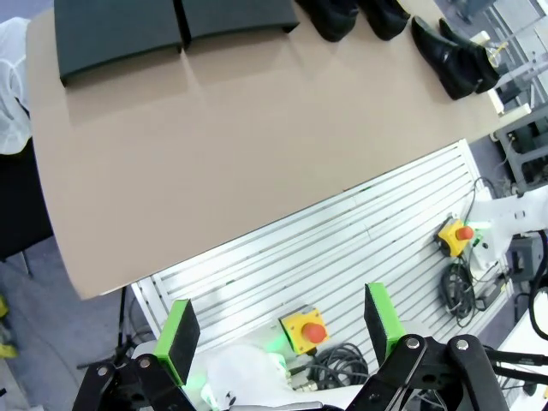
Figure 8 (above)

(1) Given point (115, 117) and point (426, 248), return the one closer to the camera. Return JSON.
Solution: {"answer": "point (115, 117)"}
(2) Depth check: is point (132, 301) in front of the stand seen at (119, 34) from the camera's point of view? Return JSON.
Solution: {"answer": false}
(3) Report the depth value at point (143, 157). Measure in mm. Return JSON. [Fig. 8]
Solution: {"answer_mm": 465}
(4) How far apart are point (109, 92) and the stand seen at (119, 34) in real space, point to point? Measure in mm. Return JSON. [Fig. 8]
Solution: {"answer_mm": 105}
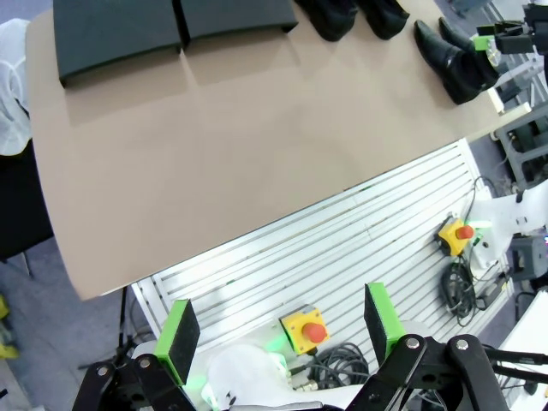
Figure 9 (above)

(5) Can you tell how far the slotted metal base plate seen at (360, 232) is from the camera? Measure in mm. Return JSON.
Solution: {"answer_mm": 718}
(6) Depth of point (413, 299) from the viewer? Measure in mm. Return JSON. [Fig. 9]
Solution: {"answer_mm": 738}
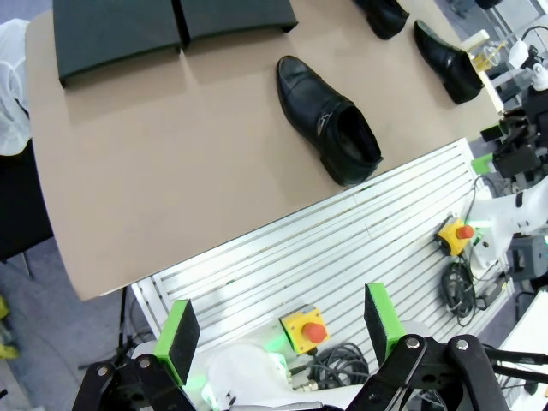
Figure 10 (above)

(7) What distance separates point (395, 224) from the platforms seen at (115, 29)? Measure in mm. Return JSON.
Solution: {"answer_mm": 747}
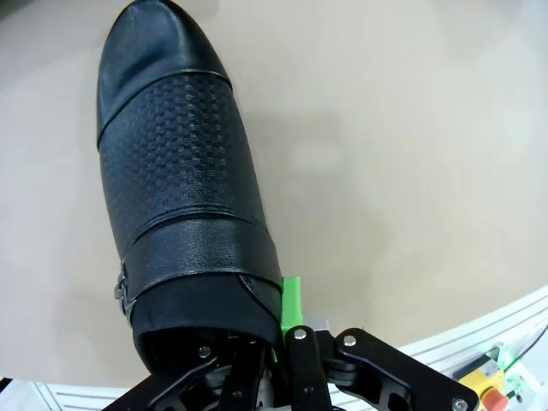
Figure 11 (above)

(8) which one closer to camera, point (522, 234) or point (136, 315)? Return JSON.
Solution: {"answer": "point (136, 315)"}
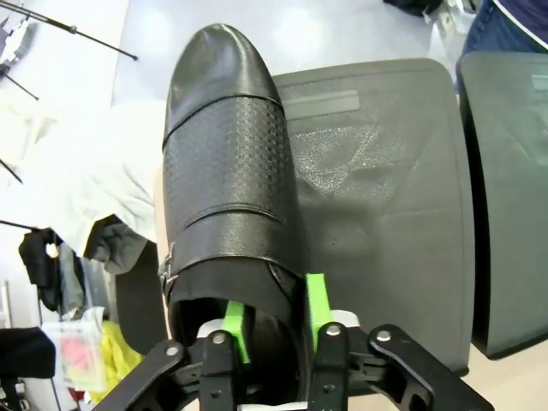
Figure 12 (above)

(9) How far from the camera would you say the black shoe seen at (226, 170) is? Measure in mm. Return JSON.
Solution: {"answer_mm": 147}
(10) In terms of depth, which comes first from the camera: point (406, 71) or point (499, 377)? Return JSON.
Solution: {"answer": "point (406, 71)"}
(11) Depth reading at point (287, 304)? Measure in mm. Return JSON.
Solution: {"answer_mm": 126}
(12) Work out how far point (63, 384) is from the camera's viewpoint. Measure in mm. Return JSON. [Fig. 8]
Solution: {"answer_mm": 1036}
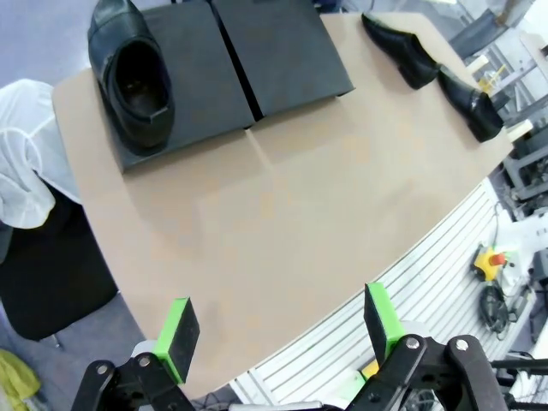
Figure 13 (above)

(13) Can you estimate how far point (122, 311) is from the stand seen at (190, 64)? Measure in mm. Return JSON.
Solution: {"answer_mm": 1110}
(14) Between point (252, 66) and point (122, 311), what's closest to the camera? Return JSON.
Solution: {"answer": "point (252, 66)"}
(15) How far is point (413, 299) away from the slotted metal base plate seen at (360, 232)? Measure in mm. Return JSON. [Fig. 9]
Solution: {"answer_mm": 242}
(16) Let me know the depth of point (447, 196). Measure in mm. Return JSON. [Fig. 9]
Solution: {"answer_mm": 825}
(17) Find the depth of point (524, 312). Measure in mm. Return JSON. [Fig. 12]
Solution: {"answer_mm": 191}
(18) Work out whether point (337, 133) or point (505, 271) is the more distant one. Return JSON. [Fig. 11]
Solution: {"answer": "point (505, 271)"}
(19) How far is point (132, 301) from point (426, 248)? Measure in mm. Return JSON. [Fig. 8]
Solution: {"answer_mm": 1100}
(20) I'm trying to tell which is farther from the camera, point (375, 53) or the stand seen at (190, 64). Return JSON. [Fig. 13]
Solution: {"answer": "point (375, 53)"}
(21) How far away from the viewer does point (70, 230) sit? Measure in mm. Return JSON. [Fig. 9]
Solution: {"answer_mm": 415}
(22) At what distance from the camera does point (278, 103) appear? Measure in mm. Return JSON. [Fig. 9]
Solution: {"answer_mm": 552}
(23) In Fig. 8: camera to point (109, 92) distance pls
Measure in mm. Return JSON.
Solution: {"answer_mm": 460}
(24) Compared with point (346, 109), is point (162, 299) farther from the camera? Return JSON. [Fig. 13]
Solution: {"answer": false}
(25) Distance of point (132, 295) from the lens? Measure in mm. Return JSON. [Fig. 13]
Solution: {"answer_mm": 412}
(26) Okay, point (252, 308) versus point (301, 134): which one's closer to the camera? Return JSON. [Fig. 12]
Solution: {"answer": "point (252, 308)"}
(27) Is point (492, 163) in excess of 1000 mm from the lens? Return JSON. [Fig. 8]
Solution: {"answer": true}
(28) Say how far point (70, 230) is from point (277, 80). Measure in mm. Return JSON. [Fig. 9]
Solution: {"answer_mm": 453}
